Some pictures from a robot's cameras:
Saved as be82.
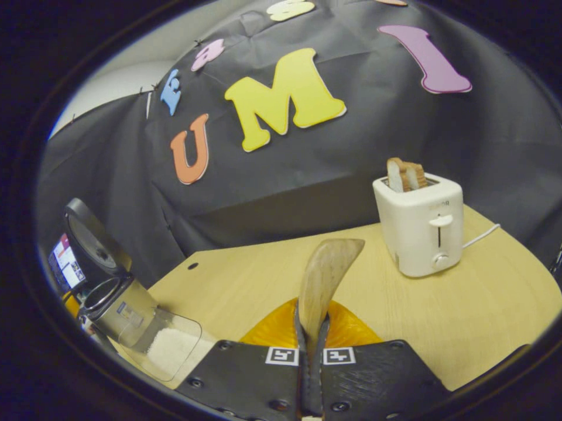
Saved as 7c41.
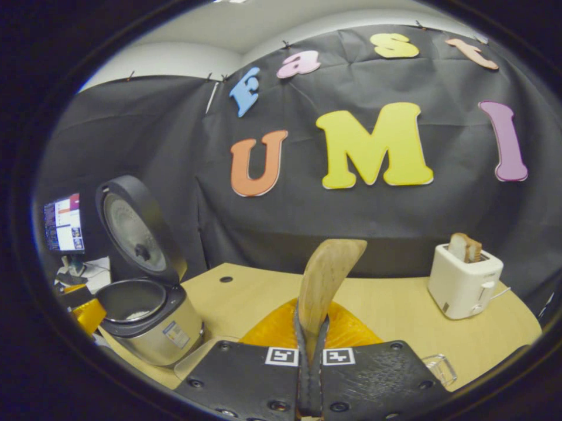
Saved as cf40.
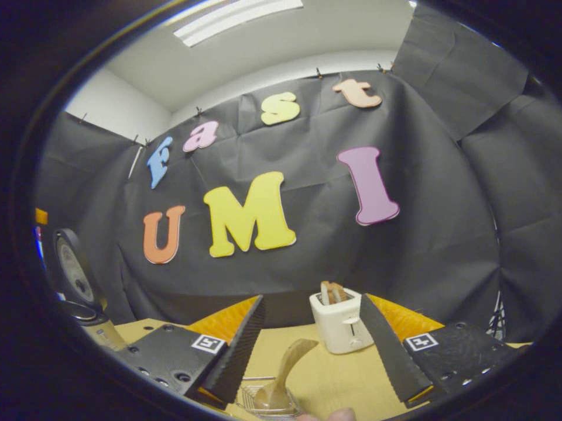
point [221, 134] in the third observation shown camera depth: 92 cm.
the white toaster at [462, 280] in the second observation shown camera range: 23 cm.
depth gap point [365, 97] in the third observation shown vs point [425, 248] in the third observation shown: 22 cm.
